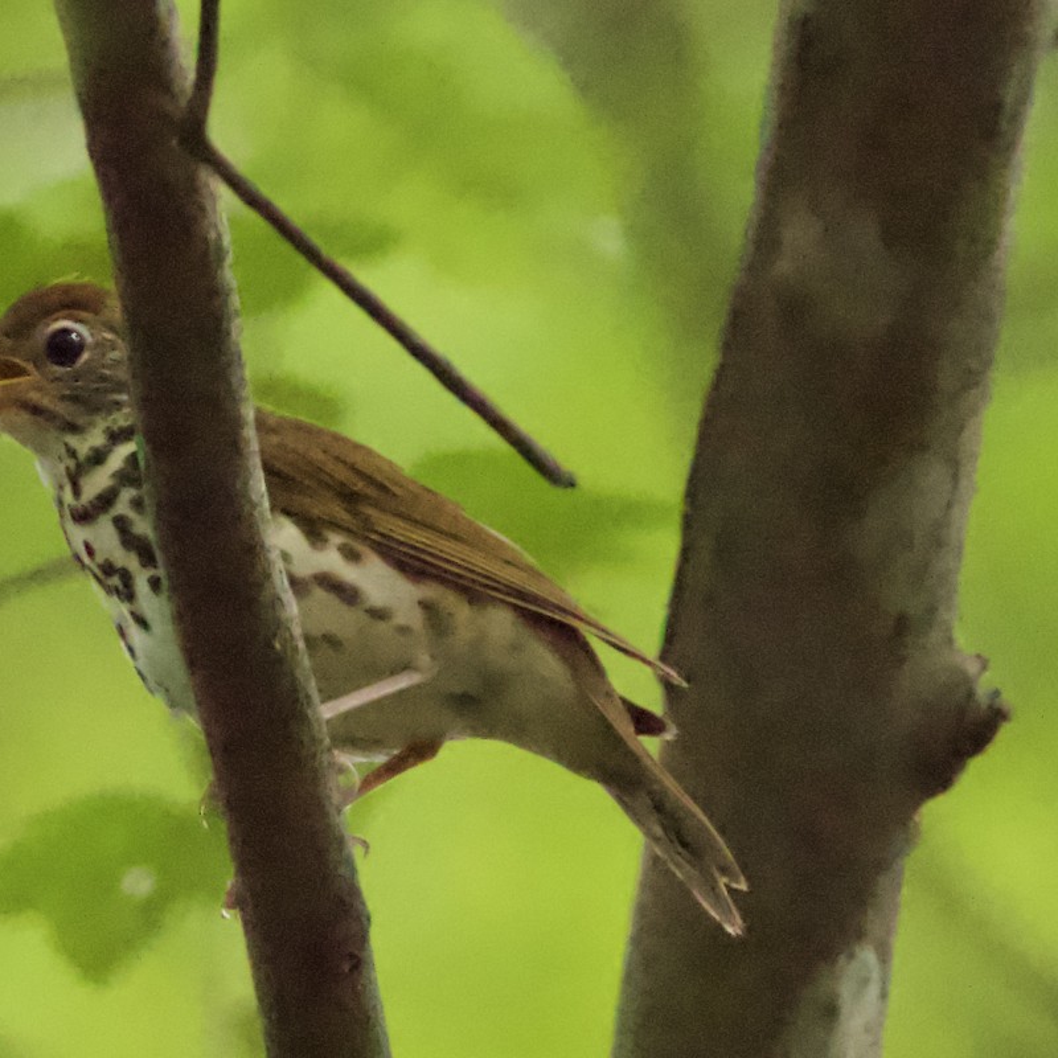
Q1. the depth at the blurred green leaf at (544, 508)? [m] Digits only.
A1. 0.53

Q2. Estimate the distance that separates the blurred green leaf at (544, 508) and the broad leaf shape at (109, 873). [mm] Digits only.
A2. 120

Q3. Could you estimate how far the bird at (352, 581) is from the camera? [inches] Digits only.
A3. 19

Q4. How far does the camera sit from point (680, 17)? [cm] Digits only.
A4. 61

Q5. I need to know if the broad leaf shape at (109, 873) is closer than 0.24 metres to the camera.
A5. Nope

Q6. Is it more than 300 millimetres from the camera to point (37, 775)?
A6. Yep

